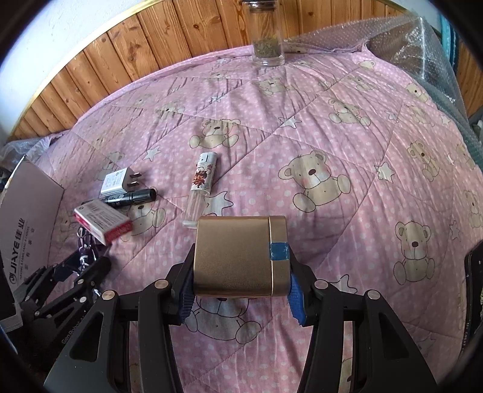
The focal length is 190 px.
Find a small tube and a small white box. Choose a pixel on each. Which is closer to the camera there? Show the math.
Small tube: pixel (207, 163), depth ≈ 18.1 cm
Small white box: pixel (108, 224), depth ≈ 14.9 cm
Depths: 14.9 < 18.1
Closer: small white box
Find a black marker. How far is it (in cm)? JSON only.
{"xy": [138, 197], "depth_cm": 17.4}
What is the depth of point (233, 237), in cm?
10.2
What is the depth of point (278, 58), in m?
0.290
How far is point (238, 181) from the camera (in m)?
0.171
